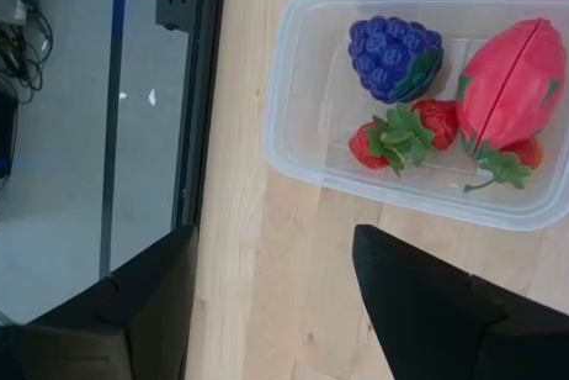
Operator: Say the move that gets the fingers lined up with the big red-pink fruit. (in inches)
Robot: right by 4.8; up by 1.3
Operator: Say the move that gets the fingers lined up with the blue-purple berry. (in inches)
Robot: right by 3.0; up by 1.7
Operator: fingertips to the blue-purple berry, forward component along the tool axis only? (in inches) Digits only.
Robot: 5.4
